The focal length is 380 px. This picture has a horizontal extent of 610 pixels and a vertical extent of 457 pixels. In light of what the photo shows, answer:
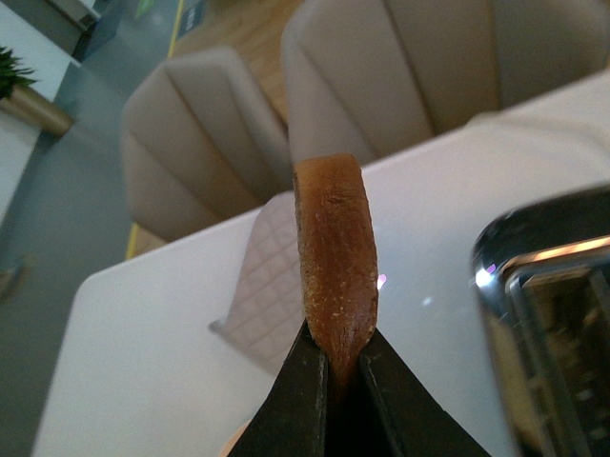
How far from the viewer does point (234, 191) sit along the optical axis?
94.2 cm

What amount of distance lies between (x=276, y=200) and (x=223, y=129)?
27.5 cm

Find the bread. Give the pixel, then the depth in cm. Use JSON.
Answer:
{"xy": [334, 248], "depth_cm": 9.1}

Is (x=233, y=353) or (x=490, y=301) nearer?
(x=490, y=301)

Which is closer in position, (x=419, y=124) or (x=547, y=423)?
(x=547, y=423)

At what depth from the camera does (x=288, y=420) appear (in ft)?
0.203

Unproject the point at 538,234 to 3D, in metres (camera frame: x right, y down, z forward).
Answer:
(0.153, 0.001, 0.247)

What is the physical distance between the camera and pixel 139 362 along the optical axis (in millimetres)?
657

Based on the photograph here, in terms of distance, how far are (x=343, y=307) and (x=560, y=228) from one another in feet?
0.730

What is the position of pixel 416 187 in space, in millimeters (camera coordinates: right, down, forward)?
(159, -65, 539)

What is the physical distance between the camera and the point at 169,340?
0.644 metres

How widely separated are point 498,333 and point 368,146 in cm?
53.2

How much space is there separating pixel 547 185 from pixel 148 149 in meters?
0.769

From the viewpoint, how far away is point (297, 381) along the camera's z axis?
7.0 cm

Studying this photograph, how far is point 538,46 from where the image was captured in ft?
1.792

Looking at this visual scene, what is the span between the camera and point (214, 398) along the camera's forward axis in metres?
0.546

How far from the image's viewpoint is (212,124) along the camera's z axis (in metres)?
0.804

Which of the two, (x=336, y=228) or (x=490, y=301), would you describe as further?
(x=490, y=301)
